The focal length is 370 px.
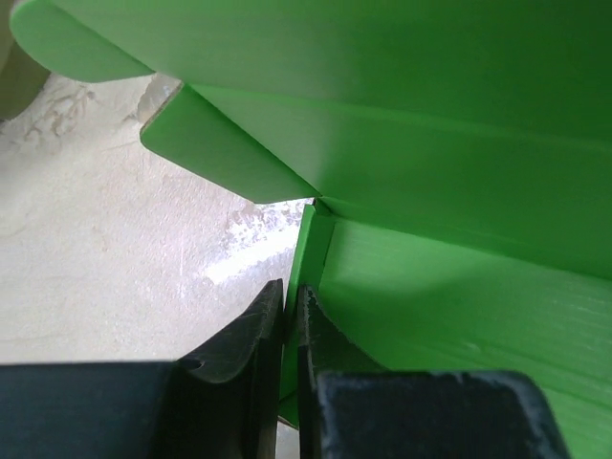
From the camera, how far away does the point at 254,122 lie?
86mm

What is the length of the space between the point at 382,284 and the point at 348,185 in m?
0.051

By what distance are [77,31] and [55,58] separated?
12 mm

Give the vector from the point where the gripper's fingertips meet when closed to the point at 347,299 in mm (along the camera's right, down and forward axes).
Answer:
(23, 3, 5)

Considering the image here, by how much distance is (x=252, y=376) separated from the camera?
7.0 cm

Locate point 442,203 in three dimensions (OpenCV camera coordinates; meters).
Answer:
(0.036, -0.008, 0.103)

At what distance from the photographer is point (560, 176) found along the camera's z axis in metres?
0.068

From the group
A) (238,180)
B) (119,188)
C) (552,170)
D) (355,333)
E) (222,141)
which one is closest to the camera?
(552,170)

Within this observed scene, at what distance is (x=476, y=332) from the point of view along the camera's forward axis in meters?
0.136

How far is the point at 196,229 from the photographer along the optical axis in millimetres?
180

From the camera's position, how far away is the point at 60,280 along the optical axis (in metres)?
0.201

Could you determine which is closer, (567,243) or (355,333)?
(567,243)

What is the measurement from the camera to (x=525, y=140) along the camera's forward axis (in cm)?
6.0

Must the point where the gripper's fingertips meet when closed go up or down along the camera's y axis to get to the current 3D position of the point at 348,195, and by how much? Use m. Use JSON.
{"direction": "up", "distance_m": 0.037}

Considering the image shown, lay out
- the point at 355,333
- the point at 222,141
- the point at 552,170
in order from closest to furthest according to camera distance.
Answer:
1. the point at 552,170
2. the point at 222,141
3. the point at 355,333

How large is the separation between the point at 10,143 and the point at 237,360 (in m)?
0.224

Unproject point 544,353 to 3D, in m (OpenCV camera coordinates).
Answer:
(0.079, 0.041, 0.126)

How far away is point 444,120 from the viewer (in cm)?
6.2

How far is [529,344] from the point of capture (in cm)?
12.8

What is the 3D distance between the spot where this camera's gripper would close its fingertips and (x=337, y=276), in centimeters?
2.1

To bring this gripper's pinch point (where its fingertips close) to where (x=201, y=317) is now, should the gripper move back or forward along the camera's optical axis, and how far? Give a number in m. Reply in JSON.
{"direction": "forward", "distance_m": 0.030}

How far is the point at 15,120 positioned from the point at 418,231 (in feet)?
0.766

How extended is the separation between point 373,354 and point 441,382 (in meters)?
0.122

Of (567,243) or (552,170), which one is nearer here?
(552,170)

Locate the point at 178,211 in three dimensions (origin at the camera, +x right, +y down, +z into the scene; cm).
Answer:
(-6.6, -1.0, 18.3)

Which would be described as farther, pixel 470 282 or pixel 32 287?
pixel 32 287

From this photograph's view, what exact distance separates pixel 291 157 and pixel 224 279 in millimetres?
92
